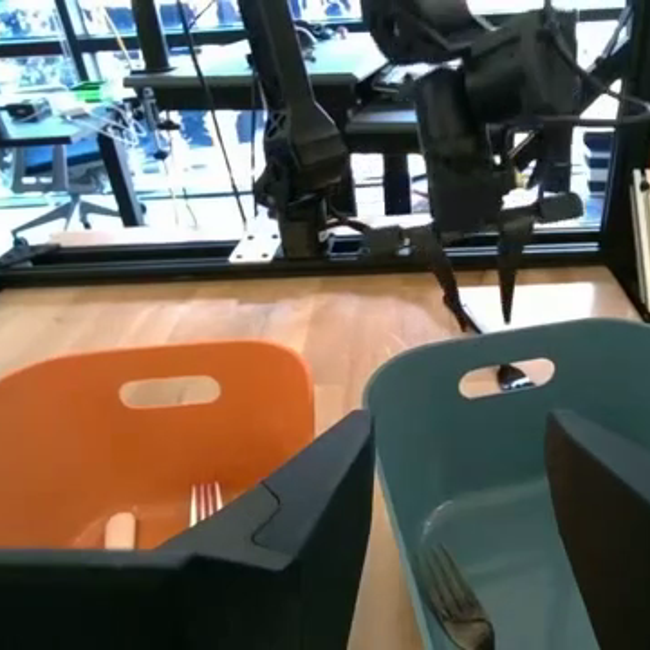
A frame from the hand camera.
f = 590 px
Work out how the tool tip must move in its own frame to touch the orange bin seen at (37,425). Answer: 0.227 meters left; 0.113 meters down; 0.204 meters forward
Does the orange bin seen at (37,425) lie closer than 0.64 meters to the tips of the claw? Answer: Yes
